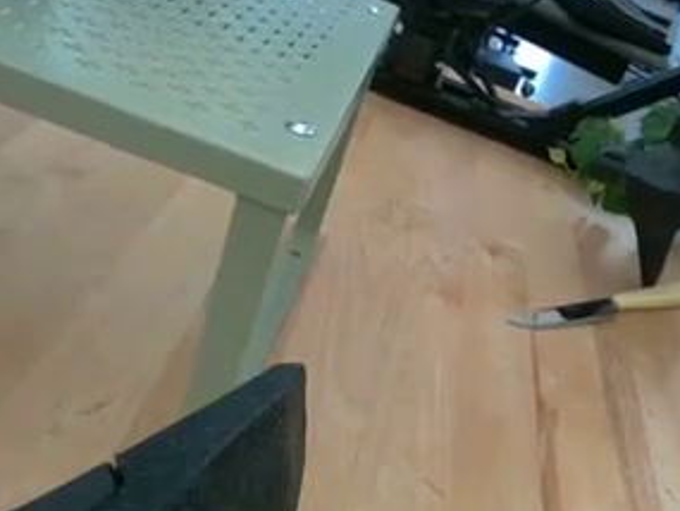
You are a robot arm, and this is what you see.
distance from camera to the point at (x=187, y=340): 38 centimetres
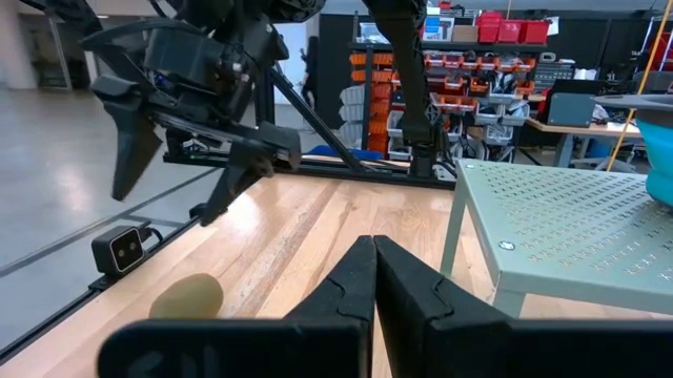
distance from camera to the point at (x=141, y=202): 262 centimetres
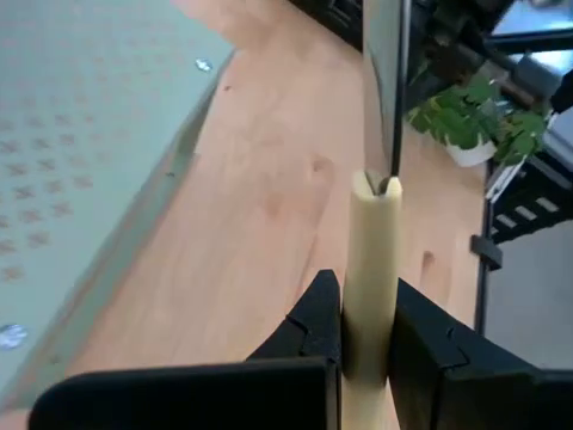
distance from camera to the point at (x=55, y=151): 19 centimetres
